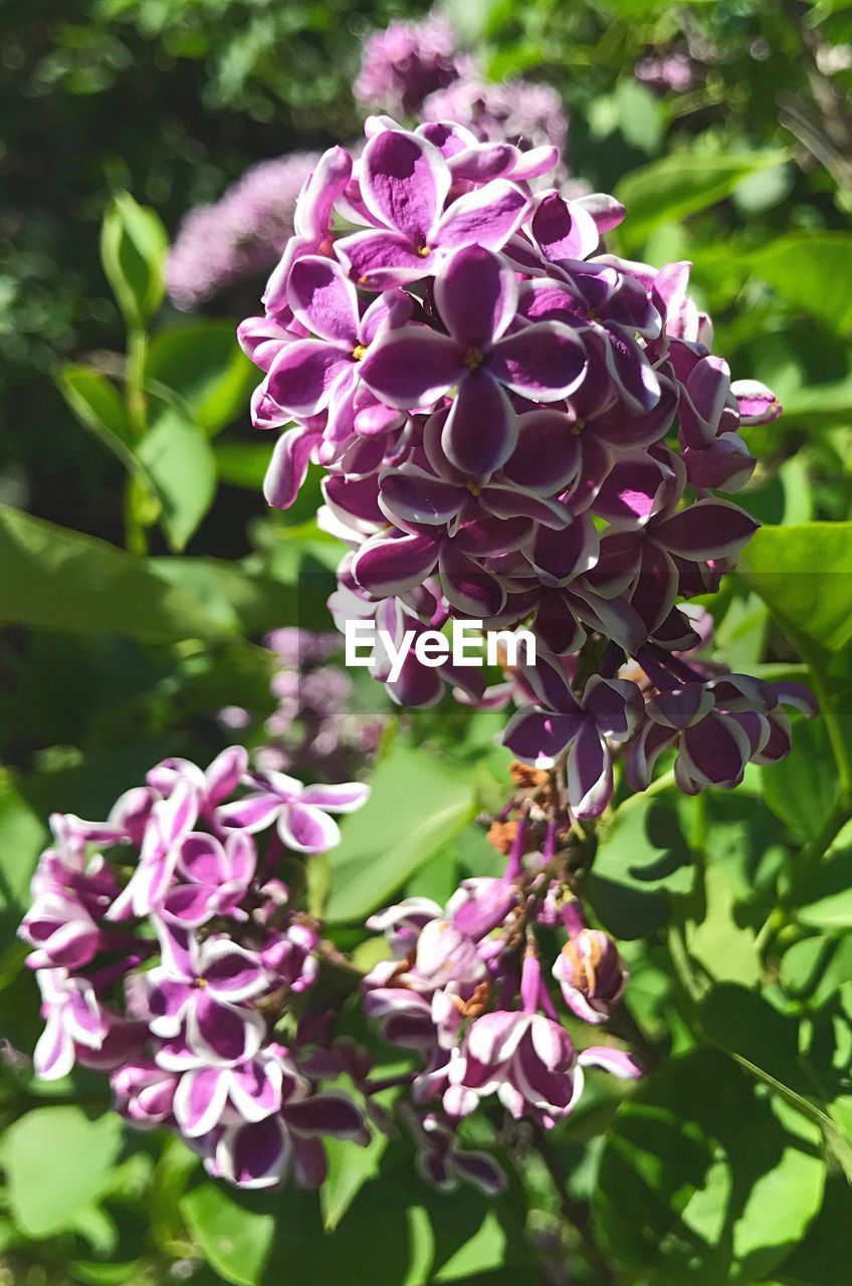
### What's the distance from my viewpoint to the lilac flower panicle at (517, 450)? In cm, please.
Its depth is about 22.5 cm.

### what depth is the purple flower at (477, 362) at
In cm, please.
22.2 cm from the camera.

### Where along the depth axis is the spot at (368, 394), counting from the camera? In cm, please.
Roughly 22.6 cm from the viewpoint.

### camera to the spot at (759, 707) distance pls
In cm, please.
It's about 24.7 cm away.

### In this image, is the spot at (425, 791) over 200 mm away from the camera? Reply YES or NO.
YES

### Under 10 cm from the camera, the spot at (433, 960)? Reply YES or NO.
NO

